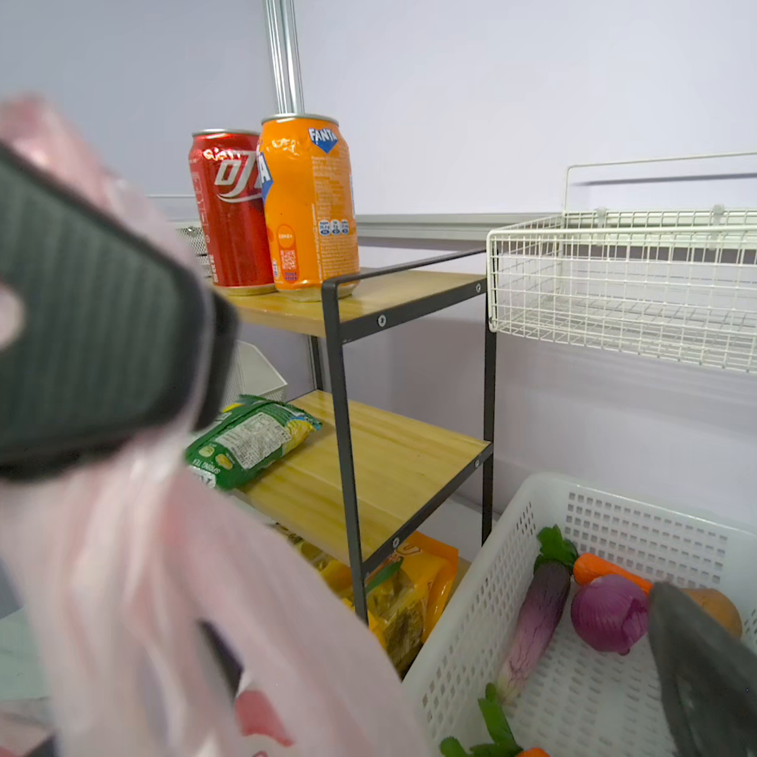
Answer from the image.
If a hook dragged the purple onion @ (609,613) horizontally until it lined up with the picture's centre, would it move right or left?
A) left B) right
-> A)
Which side of the photo is the purple onion on, right or left?
A) left B) right
-> B)
